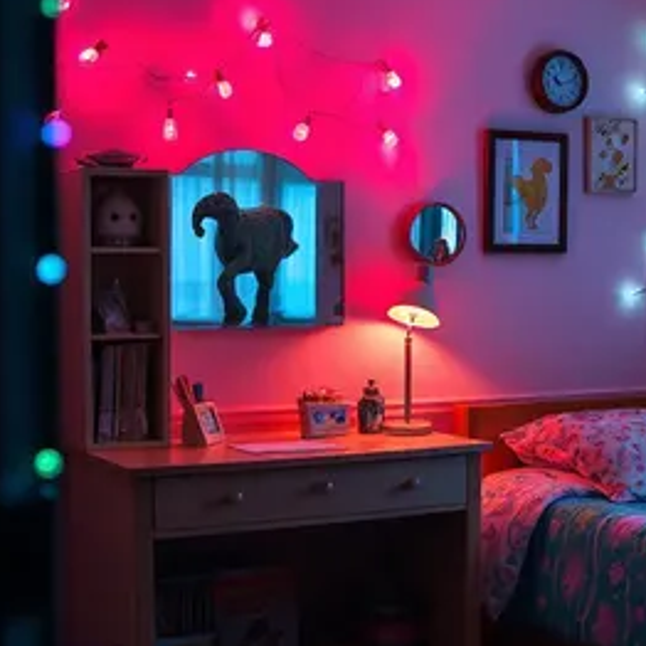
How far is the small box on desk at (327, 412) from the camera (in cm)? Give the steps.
Opposite edges: (298, 415), (350, 415)
True size ≈ 14.9 cm
Size in the image = 350 - 298 = 52 px
Focal length ≈ 1450 px
Depth = focal length * true size / size in the image = 1450 * 14.9 / 52 = 415.5 cm
